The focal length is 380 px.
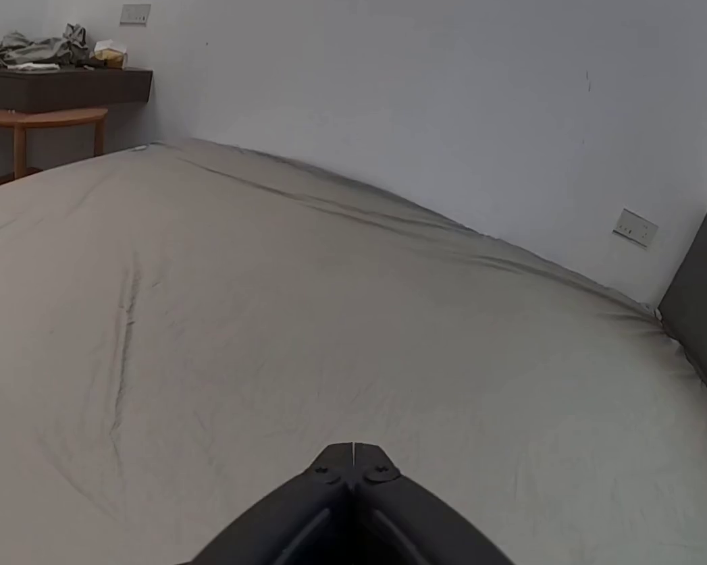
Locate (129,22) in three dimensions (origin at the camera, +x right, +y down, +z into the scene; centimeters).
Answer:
(-98.6, -114.7, 125.0)

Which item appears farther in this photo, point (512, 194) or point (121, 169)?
point (512, 194)

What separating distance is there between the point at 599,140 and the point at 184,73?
5.196ft

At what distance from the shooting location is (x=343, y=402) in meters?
0.464

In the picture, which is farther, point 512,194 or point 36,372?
point 512,194

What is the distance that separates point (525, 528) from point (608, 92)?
130.9 centimetres

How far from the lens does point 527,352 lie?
2.271ft

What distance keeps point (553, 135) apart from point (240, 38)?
3.870 ft

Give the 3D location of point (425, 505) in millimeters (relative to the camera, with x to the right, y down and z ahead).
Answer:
(16, 50, 75)

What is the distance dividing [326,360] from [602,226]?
1190 mm

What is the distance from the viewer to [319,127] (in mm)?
1302

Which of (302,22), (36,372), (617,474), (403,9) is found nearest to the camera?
(36,372)

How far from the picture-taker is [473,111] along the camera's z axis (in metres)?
1.157

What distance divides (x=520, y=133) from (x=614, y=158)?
1.170 feet

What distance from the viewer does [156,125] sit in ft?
4.708

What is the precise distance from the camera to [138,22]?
4.085 ft

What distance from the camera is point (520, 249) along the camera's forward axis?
4.175ft

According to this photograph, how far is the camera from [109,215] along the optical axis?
2.272 ft

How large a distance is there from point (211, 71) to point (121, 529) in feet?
4.970

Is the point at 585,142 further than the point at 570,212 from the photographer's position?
No

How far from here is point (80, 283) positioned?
49.2 centimetres

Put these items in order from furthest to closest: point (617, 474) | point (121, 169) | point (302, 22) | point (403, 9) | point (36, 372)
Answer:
point (302, 22), point (403, 9), point (121, 169), point (617, 474), point (36, 372)

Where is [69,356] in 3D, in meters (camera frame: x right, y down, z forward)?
(-0.346, 0.089, 0.380)
